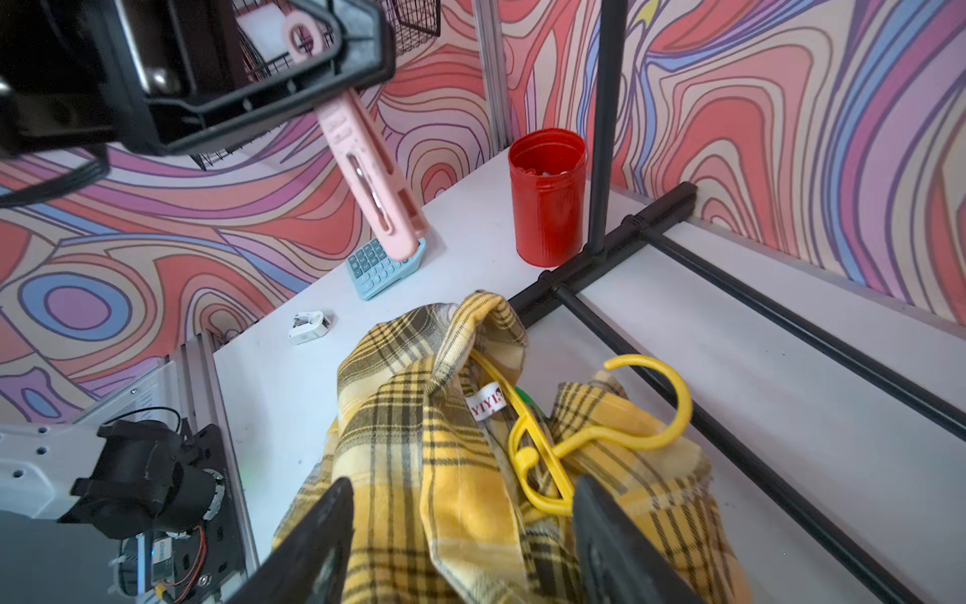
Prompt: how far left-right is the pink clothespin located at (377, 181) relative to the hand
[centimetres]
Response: 3.3 centimetres to the left.

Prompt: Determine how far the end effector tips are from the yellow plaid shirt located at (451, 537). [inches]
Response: 3.6 inches.

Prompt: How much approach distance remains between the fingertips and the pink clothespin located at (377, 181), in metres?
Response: 0.063 metres.

